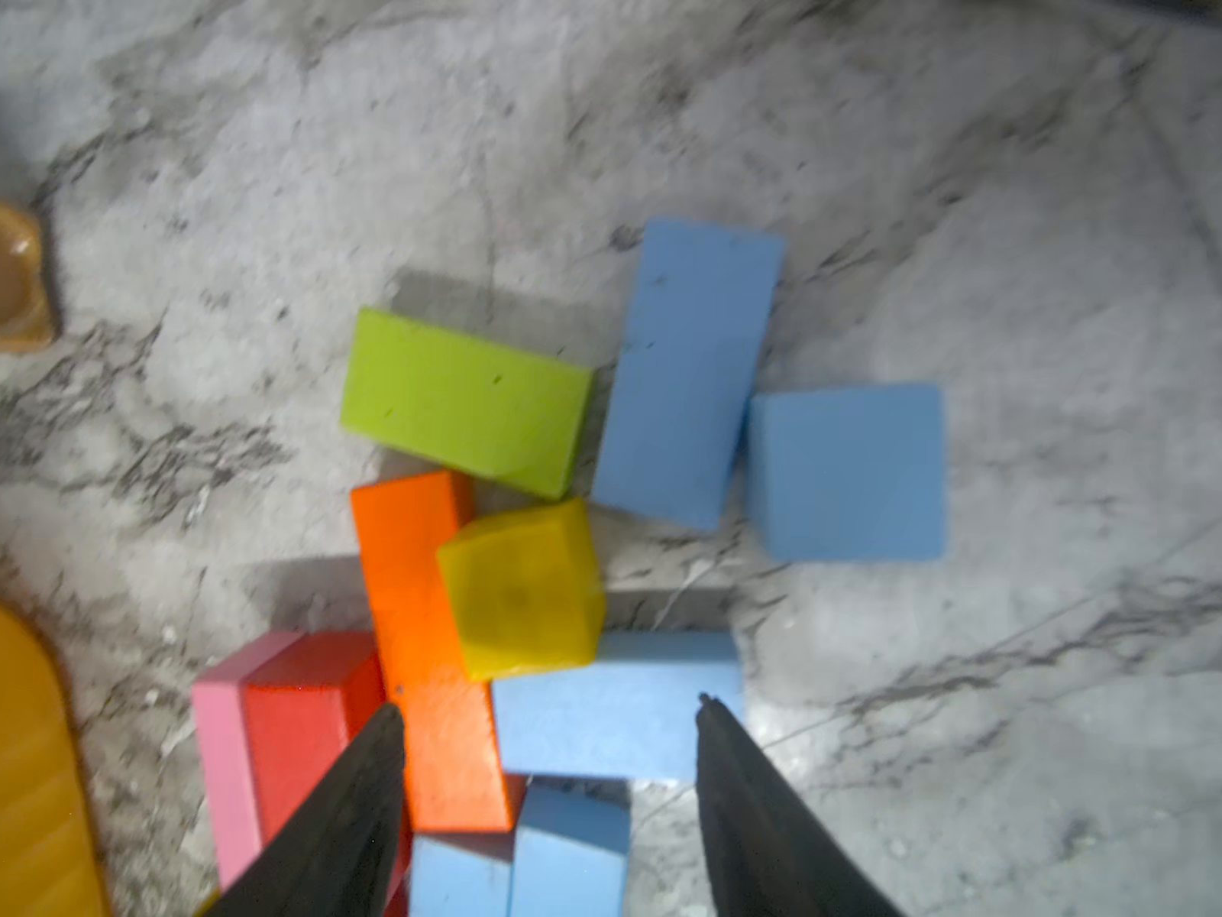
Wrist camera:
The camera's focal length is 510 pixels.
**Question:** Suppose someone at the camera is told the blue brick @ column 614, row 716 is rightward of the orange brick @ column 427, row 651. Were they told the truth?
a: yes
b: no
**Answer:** a

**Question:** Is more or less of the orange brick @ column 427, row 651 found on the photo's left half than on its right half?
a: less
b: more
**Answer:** b

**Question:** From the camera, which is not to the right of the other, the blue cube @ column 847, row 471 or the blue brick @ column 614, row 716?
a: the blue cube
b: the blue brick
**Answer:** b

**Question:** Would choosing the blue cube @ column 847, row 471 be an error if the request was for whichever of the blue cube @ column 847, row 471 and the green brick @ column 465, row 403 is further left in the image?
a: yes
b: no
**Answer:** a

